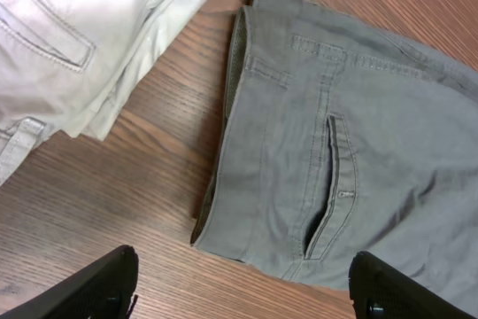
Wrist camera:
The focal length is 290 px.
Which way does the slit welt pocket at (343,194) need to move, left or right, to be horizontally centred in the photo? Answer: Left
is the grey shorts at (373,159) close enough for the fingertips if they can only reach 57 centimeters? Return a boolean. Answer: True
